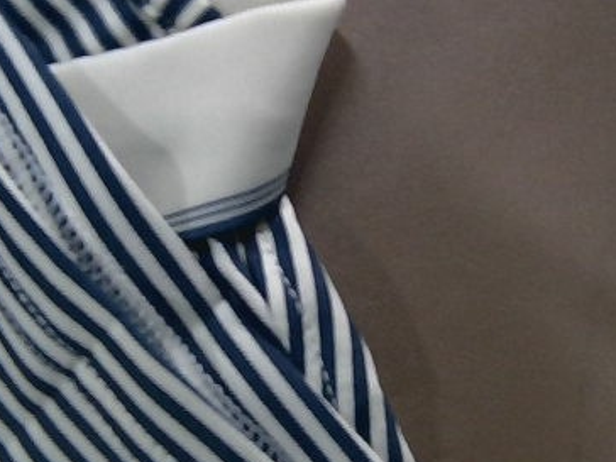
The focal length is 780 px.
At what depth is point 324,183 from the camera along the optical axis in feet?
0.528

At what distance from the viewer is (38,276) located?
148mm

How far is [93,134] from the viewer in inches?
5.84

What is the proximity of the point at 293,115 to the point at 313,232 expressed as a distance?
0.024 meters

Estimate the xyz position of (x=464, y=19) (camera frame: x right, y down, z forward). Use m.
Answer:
(0.032, -0.043, 0.163)

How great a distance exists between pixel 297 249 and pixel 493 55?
0.056 metres

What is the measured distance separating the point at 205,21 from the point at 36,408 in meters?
0.084

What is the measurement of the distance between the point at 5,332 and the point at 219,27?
0.073 m

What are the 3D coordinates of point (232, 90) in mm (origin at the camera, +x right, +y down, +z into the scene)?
(-15, -27, 152)

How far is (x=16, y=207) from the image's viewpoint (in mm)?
148

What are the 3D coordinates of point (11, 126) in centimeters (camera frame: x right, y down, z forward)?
(-5.7, -2.0, 15.0)

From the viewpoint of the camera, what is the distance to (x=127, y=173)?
0.486 ft

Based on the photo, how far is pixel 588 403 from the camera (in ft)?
0.507

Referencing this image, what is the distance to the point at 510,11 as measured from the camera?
162 millimetres

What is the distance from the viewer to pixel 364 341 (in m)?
0.157

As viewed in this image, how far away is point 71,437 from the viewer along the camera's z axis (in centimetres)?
15.2

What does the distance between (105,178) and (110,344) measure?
0.032m

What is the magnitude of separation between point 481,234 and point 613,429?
0.046 metres
